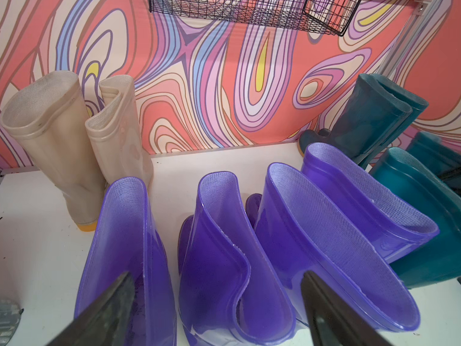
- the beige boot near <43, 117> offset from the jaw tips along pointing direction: 19.9 centimeters
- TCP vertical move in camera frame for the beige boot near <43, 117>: up
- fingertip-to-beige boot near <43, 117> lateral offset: left by 22.4 centimeters
